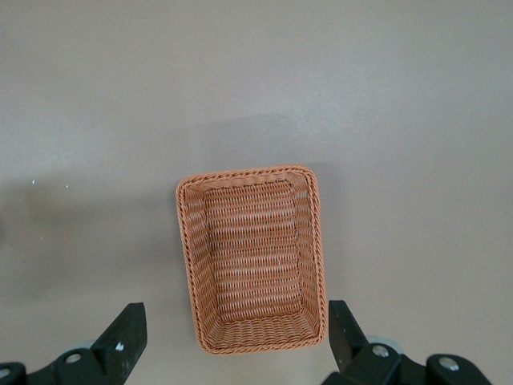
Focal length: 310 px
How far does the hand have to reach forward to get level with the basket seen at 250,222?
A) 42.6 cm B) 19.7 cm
A

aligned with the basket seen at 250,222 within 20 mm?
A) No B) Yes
A

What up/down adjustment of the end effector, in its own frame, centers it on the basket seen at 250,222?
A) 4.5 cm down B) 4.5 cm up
A

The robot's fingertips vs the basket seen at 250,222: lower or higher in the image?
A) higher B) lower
B

